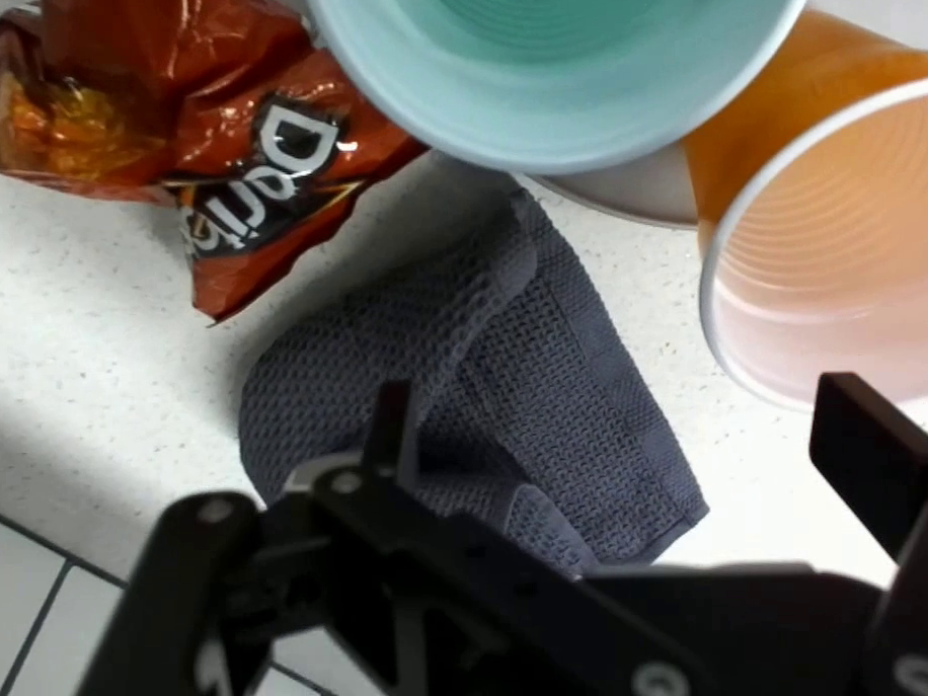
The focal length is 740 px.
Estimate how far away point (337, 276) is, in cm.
31.5
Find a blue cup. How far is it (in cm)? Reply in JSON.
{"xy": [547, 69], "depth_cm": 17.6}
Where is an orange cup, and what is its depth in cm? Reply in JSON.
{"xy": [903, 172], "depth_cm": 20.6}
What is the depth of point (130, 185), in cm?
20.9
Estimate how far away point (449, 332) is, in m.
0.256
